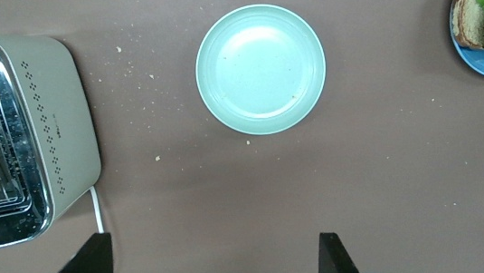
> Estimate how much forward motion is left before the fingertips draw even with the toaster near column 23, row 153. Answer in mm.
Around 226 millimetres.
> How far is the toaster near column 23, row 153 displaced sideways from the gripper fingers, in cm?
Left: 23.2 centimetres.
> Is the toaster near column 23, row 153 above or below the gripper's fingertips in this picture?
Above.
